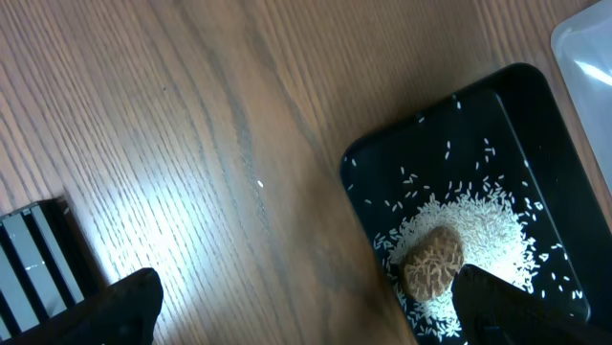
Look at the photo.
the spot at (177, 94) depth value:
248 mm
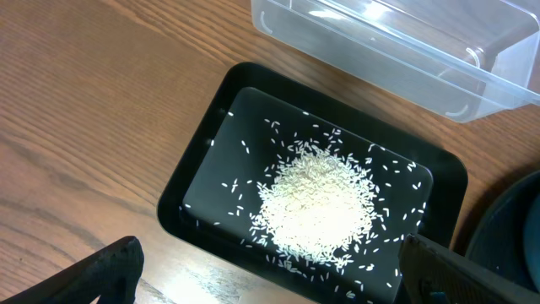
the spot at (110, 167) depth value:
292 mm
